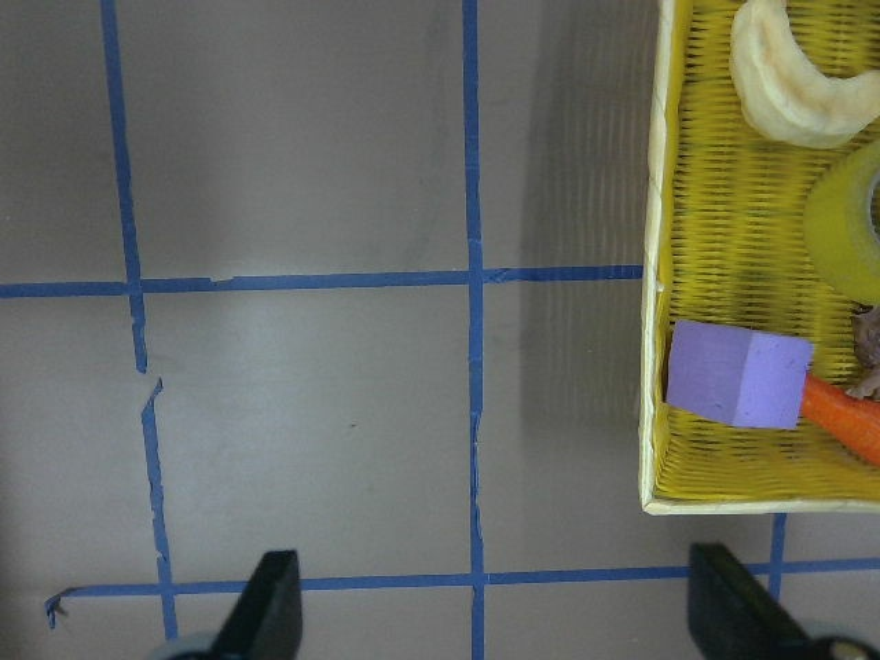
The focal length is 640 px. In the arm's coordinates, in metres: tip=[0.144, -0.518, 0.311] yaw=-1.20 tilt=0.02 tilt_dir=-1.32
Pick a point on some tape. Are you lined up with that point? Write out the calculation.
Tape: pixel (842, 239)
Spot straight below the gripper: (453, 360)
Gap right in the picture ~ 0.246 m
Gap up in the picture ~ 0.080 m
Picture right, in the arm's axes = (cos(yaw), sin(yaw)) = (cos(-1.20), sin(-1.20)) = (0.362, -0.932)
Picture up, in the arm's axes = (-sin(yaw), cos(yaw)) = (0.932, 0.362)
Move = gap right * picture right + gap up * picture up = 0.246 * (0.362, -0.932) + 0.080 * (0.932, 0.362) = (0.164, -0.200) m
Target = tip + move = (0.144, -0.518) + (0.164, -0.200) = (0.308, -0.718) m
Length of the move = sqrt(0.164**2 + (-0.200)**2) = 0.259 m
Lined up (within 0.02 m)? 0.259 >= 0.02, so no
